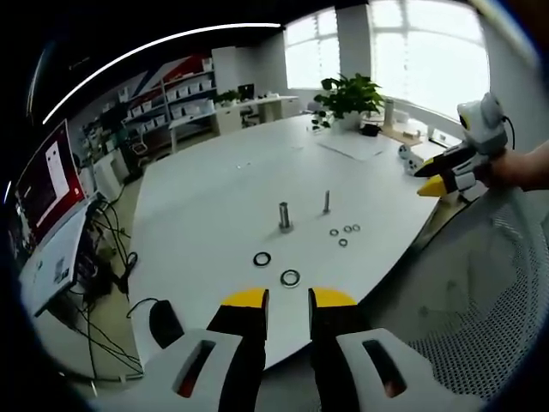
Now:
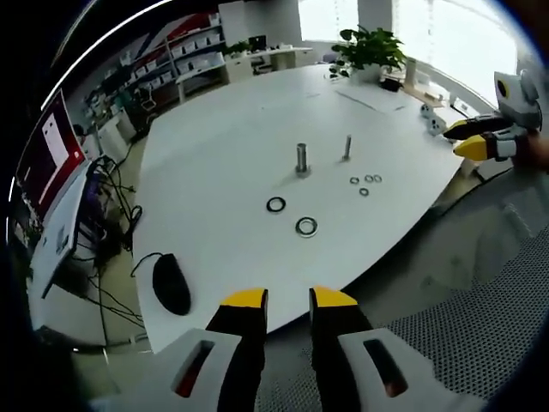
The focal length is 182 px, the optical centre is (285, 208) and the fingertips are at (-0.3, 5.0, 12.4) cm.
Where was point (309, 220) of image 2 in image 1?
[292, 272]
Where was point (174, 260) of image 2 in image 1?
[170, 306]
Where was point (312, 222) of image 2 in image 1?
[295, 274]
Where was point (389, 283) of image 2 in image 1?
[378, 319]
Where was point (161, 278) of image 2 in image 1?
[157, 322]
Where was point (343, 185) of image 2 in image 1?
[323, 238]
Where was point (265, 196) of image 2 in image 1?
[252, 252]
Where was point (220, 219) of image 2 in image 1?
[211, 271]
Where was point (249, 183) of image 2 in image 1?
[237, 238]
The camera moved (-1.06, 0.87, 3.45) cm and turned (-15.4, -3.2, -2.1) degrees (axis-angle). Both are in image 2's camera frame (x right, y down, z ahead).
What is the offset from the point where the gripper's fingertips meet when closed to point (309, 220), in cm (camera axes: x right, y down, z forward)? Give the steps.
In image 1: (292, 272)
Lens distortion: small
With the camera's turn undone = (292, 272) rotated by (15.4, 3.2, 2.1) degrees = (300, 221)
Parallax in x = 300 - 309 = -9 px, too small to triangulate
Depth by eye ≈ 29.8 cm
Right of the camera = (x - centre x) · depth / focal length = (309 - 285) · 29.8 / 182 = 3.9 cm
Down from the camera = (y - centre y) · depth / focal length = (220 - 208) · 29.8 / 182 = 2.0 cm
From the fingertips = (right, down, depth) - fingertips = (3.9, 2.0, 29.8) - (-0.3, 5.0, 12.4) = (4.2, -3.0, 17.4) cm
Between the fingers? no
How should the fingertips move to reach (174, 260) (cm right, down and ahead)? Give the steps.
In image 1: (170, 306)
Lens distortion: too large to triangulate
Depth by eye ≈ 26.6 cm
Right of the camera ≈ -19.5 cm
Down from the camera ≈ 9.0 cm
From the fingertips = (right, down, depth) - fingertips = (-19.5, 9.0, 26.6) - (-0.3, 5.0, 12.4) = (-19.2, 4.0, 14.2) cm
Between the fingers? no
